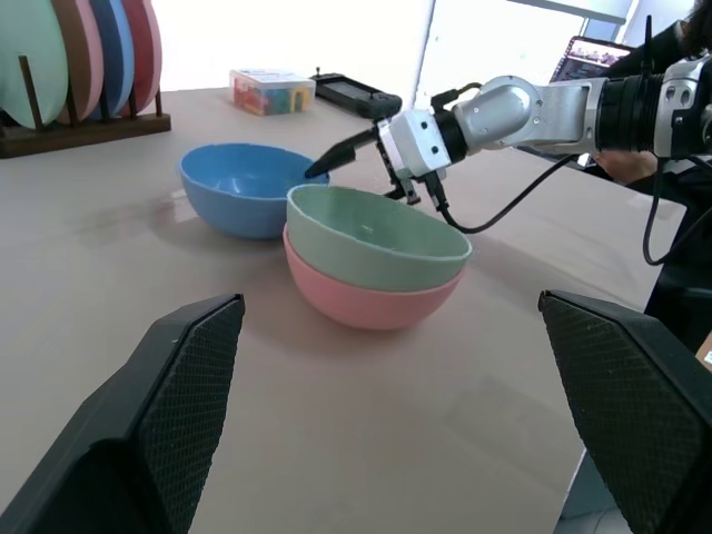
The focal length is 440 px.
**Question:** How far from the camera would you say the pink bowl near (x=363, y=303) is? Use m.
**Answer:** 0.273

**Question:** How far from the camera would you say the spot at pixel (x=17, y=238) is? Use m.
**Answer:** 0.344

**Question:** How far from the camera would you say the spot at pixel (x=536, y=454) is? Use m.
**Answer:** 0.249

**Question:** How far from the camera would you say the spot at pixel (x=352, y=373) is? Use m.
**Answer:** 0.276

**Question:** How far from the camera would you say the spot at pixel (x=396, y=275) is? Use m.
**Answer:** 0.261

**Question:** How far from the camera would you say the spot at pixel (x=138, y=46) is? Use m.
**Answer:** 0.508

